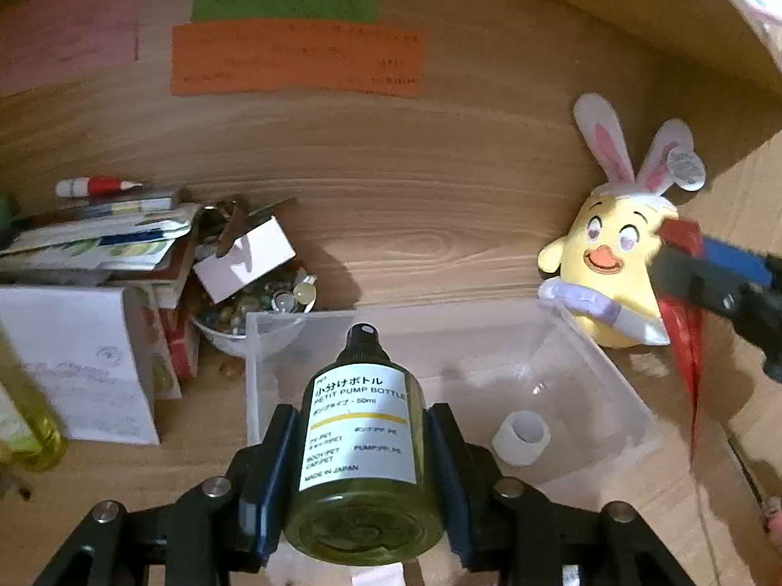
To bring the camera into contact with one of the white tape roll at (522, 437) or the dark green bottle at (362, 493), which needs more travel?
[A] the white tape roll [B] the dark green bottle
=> [A] the white tape roll
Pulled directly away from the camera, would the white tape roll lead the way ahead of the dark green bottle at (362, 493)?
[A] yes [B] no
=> [A] yes
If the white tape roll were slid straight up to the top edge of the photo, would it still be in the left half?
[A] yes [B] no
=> [B] no
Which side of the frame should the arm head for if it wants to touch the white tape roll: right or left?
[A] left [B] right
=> [B] right
